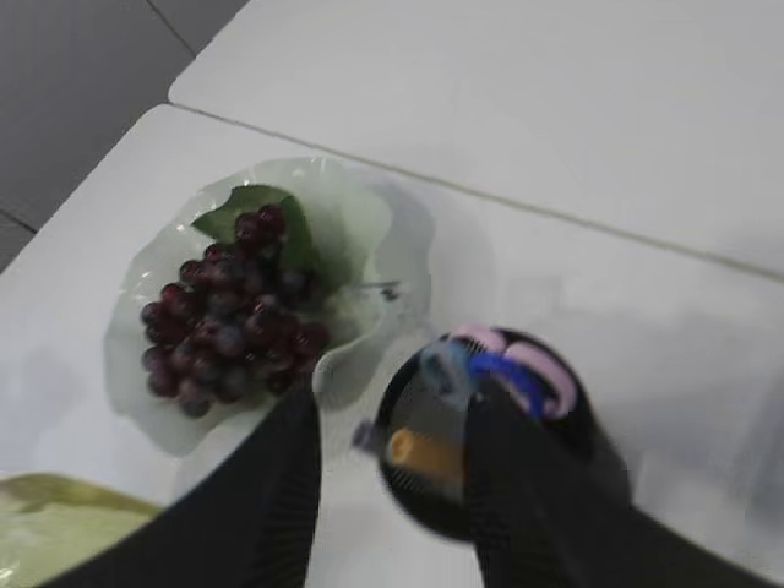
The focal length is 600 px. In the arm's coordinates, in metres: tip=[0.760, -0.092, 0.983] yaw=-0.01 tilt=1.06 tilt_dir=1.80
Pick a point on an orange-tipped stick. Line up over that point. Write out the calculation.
Orange-tipped stick: pixel (423, 452)
Where the gripper would land: (554, 549)
Error right in the picture ≈ -0.023 m
Error up in the picture ≈ 0.016 m
Picture right, in the arm's axes = (cos(yaw), sin(yaw)) = (cos(-0.01), sin(-0.01)) = (1.000, -0.010)
Picture up, in the arm's axes = (-sin(yaw), cos(yaw)) = (0.010, 1.000)
Move = error right × picture right + error up × picture up = -0.023 × (1.000, -0.010) + 0.016 × (0.010, 1.000) = (-0.023, 0.016) m
Goal = tip + move = (0.760, -0.092) + (-0.023, 0.016) = (0.737, -0.076) m
Length of the move = √((-0.023)² + 0.016²) = 0.028 m
Lined up to begin with (within 0.02 m)? 0.028 ≥ 0.02, so no
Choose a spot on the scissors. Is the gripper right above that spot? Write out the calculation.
Scissors: pixel (515, 369)
Where the gripper would land: (554, 549)
Error right in the picture ≈ 0.013 m, after correcting for the viewing angle (in raw pixels, the point is left of the landing spot)
Error up in the picture ≈ 0.039 m
Picture right, in the arm's axes = (cos(yaw), sin(yaw)) = (cos(-0.01), sin(-0.01)) = (1.000, -0.010)
Picture up, in the arm's axes = (-sin(yaw), cos(yaw)) = (0.010, 1.000)
Move = error right × picture right + error up × picture up = 0.013 × (1.000, -0.010) + 0.039 × (0.010, 1.000) = (0.013, 0.039) m
Goal = tip + move = (0.760, -0.092) + (0.013, 0.039) = (0.773, -0.053) m
Length of the move = √(0.013² + 0.039²) = 0.041 m
Lined up (within 0.02 m)? 0.041 ≥ 0.02, so no
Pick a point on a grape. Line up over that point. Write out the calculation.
Grape: pixel (234, 324)
Where the gripper would land: (554, 549)
Error right in the picture ≈ -0.160 m
Error up in the picture ≈ 0.128 m
Picture right, in the arm's axes = (cos(yaw), sin(yaw)) = (cos(-0.01), sin(-0.01)) = (1.000, -0.010)
Picture up, in the arm's axes = (-sin(yaw), cos(yaw)) = (0.010, 1.000)
Move = error right × picture right + error up × picture up = -0.160 × (1.000, -0.010) + 0.128 × (0.010, 1.000) = (-0.159, 0.130) m
Goal = tip + move = (0.760, -0.092) + (-0.159, 0.130) = (0.601, 0.038) m
Length of the move = √((-0.159)² + 0.130²) = 0.205 m
Lined up to begin with (within 0.02 m)? 0.205 ≥ 0.02, so no
